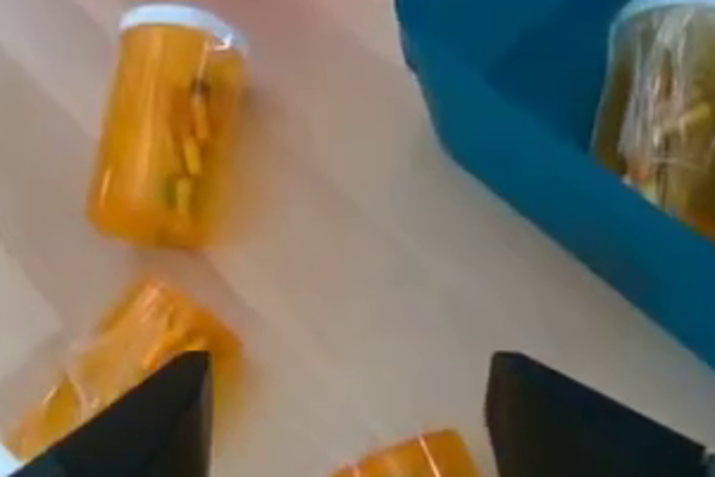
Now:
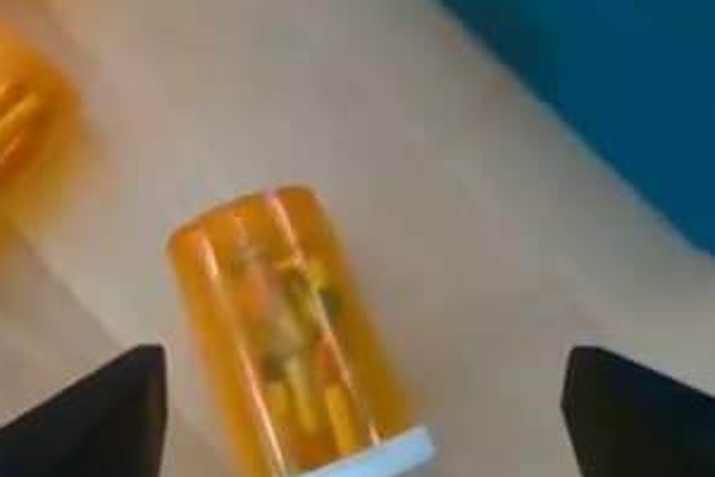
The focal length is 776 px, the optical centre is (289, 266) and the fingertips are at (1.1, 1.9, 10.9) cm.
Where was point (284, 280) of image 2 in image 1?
out of view
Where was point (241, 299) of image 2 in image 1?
out of view
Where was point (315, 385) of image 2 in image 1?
out of view
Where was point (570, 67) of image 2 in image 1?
[690, 314]
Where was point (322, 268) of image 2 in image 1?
out of view
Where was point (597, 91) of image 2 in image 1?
out of view
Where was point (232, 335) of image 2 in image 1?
out of view
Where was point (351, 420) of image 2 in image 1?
out of view
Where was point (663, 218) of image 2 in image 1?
out of view
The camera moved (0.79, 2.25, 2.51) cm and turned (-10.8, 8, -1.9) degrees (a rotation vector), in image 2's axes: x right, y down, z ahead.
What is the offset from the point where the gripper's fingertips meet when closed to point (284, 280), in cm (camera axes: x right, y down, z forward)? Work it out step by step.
In image 1: out of view, so can't triangulate
Depth ≈ 16.5 cm
Right of the camera = (x - centre x) · depth / focal length = (284 - 289) · 16.5 / 776 = -0.1 cm
Down from the camera = (y - centre y) · depth / focal length = (280 - 266) · 16.5 / 776 = 0.3 cm
From the fingertips = (right, down, depth) - fingertips = (-0.1, 0.3, 16.5) - (1.1, 1.9, 10.9) = (-1.2, -1.6, 5.6) cm
Between the fingers? no
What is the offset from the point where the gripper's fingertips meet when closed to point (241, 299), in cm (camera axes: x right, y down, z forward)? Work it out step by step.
In image 1: out of view, so can't triangulate
Depth ≈ 16.4 cm
Right of the camera = (x - centre x) · depth / focal length = (241 - 289) · 16.4 / 776 = -1.0 cm
Down from the camera = (y - centre y) · depth / focal length = (299 - 266) · 16.4 / 776 = 0.7 cm
From the fingertips = (right, down, depth) - fingertips = (-1.0, 0.7, 16.4) - (1.1, 1.9, 10.9) = (-2.1, -1.2, 5.5) cm
Between the fingers? no
